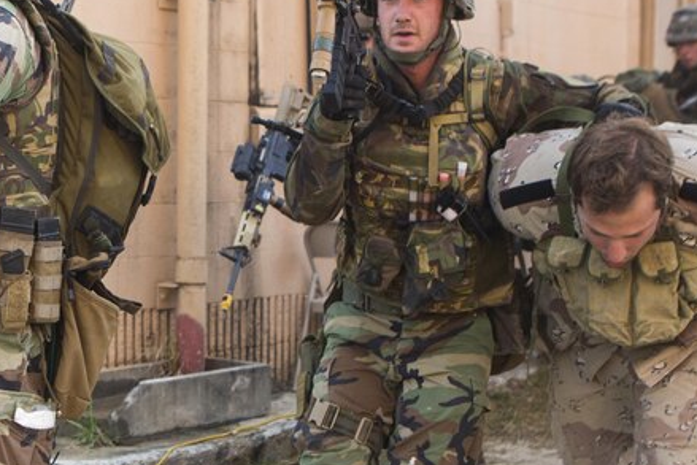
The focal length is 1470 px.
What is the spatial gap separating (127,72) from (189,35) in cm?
380

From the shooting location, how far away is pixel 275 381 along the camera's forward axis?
26.0 feet

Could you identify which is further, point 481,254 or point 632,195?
point 481,254

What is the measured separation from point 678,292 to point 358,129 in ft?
3.35

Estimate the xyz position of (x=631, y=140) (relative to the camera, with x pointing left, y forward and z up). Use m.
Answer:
(-0.65, 3.58, 0.21)

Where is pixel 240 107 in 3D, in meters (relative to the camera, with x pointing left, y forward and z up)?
(0.56, 7.67, 0.65)

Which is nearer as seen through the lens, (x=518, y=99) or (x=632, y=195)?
(x=632, y=195)

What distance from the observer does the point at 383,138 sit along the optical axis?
422 cm

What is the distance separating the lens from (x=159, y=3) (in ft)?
23.8

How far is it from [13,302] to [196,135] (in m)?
4.10

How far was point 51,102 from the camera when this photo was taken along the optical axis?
3.24 m

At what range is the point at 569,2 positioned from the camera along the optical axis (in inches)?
407

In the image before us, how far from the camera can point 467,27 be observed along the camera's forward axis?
9456 millimetres

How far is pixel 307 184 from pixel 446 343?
1.93ft

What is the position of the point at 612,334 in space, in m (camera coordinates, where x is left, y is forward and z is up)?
(-0.64, 3.69, -0.25)

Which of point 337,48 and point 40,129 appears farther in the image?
point 337,48

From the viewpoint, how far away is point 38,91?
10.5ft

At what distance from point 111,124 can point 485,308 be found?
1.34 meters

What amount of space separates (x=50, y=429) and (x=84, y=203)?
0.55 meters

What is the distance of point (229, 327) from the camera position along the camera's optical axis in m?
7.62

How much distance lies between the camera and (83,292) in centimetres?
334
